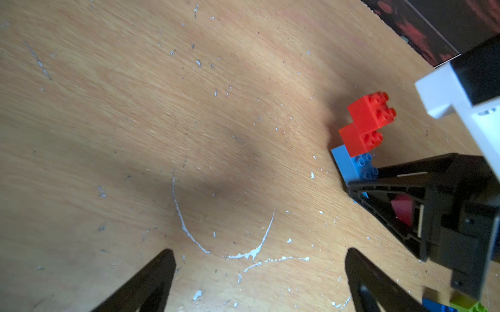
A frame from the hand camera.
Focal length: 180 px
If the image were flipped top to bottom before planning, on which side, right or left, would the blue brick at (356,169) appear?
right
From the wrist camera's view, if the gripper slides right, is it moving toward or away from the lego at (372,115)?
toward
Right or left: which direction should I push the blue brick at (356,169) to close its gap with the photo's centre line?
left
